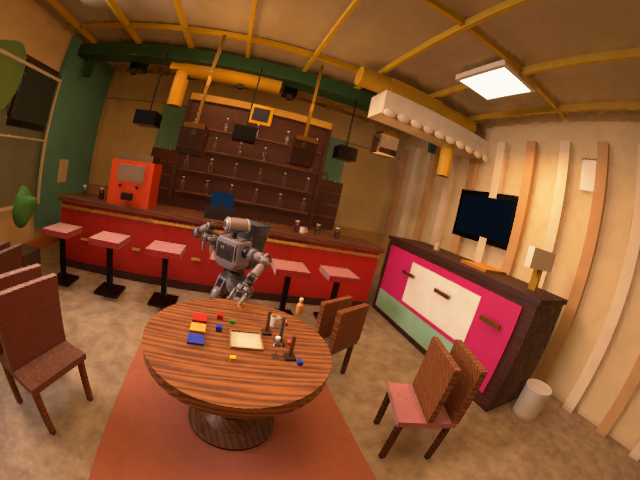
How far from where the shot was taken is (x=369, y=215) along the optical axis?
24.633 feet

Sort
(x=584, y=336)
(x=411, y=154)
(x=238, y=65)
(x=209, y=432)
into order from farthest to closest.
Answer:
1. (x=411, y=154)
2. (x=238, y=65)
3. (x=584, y=336)
4. (x=209, y=432)

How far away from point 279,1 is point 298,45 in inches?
44.15

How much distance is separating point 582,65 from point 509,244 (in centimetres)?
287.2

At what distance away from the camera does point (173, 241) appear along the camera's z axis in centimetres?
364.7

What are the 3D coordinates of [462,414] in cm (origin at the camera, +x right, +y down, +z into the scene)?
(101.2, 123.9, 152.1)

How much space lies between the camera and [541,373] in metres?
2.656

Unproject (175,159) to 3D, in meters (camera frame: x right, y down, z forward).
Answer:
(-2.653, -1.478, 4.485)

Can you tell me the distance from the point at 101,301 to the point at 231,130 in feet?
11.942

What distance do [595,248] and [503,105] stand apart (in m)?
2.664

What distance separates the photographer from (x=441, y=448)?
175.0 centimetres

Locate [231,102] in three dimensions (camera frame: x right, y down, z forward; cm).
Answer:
(-164.1, -255.0, 454.6)

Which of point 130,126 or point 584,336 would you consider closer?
point 584,336

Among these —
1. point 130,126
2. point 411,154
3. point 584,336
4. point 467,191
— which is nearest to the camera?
point 584,336

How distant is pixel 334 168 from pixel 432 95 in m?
3.285

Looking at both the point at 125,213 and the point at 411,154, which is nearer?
the point at 125,213

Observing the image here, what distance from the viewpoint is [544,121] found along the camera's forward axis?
318.9 cm

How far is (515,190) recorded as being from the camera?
379.4cm

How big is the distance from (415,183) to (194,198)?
16.467 ft

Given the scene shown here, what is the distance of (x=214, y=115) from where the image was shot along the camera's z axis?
4.557 m

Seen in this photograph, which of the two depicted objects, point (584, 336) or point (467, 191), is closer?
point (584, 336)

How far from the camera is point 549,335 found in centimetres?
232.9

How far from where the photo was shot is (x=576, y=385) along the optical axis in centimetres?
208.9
